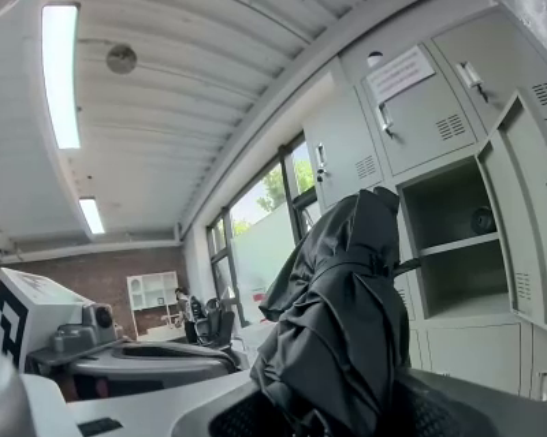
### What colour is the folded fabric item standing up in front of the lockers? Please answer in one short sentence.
The folded fabric item is black.

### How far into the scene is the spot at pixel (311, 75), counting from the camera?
1584 millimeters

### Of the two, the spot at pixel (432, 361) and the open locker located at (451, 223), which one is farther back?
The open locker located at (451, 223)

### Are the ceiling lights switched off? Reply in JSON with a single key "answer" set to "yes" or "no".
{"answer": "no"}

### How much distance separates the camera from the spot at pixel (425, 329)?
413 millimeters

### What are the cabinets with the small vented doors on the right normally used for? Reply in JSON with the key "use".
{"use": "storing belongings"}

